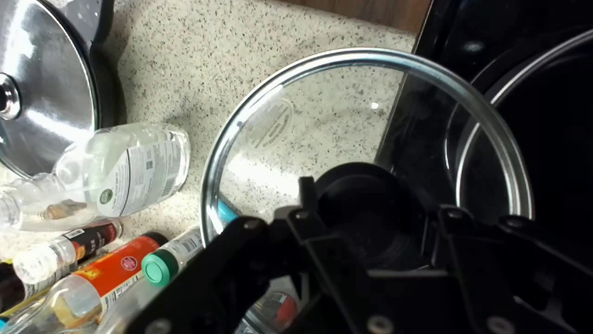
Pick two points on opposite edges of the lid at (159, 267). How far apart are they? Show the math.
Physical size ≈ 4.2 cm
Edges: (144, 276), (175, 259)
Apparent size = √((175 - 144)² + (276 - 259)²) = 35 px
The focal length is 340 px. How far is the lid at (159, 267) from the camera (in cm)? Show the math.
Distance = focal length · physical size / apparent size = 340 · 4.2 / 35 = 40.8 cm
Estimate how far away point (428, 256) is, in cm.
13.7
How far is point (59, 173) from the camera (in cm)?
35.6
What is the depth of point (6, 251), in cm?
69.0
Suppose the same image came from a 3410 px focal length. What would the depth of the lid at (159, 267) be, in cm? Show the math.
Distance = focal length · physical size / apparent size = 3410 · 4.2 / 35 = 409.2 cm
